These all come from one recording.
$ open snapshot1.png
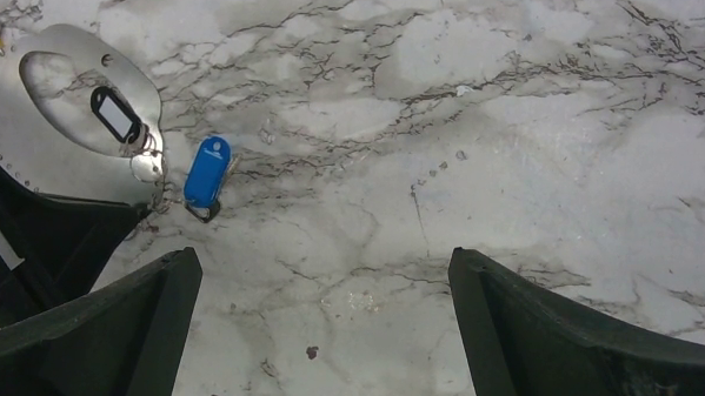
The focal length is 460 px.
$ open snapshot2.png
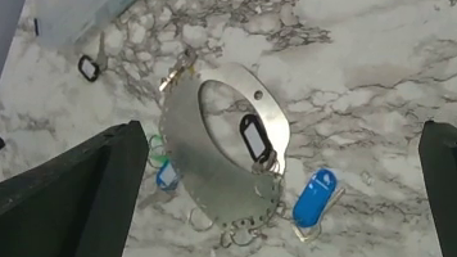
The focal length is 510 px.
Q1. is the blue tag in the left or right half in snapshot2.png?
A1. Right

